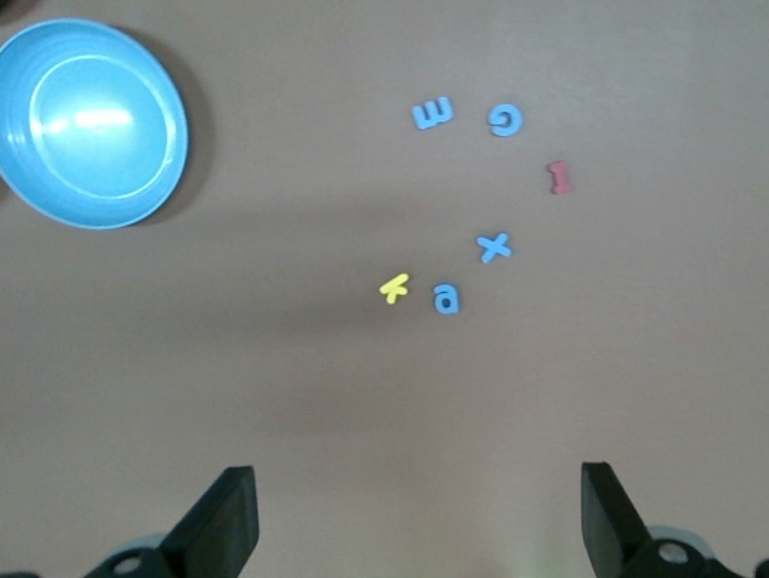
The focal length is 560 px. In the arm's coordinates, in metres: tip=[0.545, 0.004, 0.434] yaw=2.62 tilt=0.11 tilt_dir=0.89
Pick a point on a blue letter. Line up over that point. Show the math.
Blue letter: at (435, 112)
Going straight down, the gripper lands at: (449, 235)
Offset right in the picture ~ -0.012 m
Offset up in the picture ~ 0.126 m
Picture right, in the arm's axes = (cos(yaw), sin(yaw)) = (cos(2.62), sin(2.62)) = (-0.867, 0.498)
Picture up, in the arm's axes = (-sin(yaw), cos(yaw)) = (-0.498, -0.867)
Move = offset right * picture right + offset up * picture up = -0.012 * (-0.867, 0.498) + 0.126 * (-0.498, -0.867) = (-0.052, -0.115) m
New position = tip + move = (0.545, 0.004) + (-0.052, -0.115) = (0.493, -0.111) m
Distance to move = sqrt((-0.052)**2 + (-0.115)**2) = 0.126 m
Lined up already (within 0.02 m)? 0.126 >= 0.02, so no
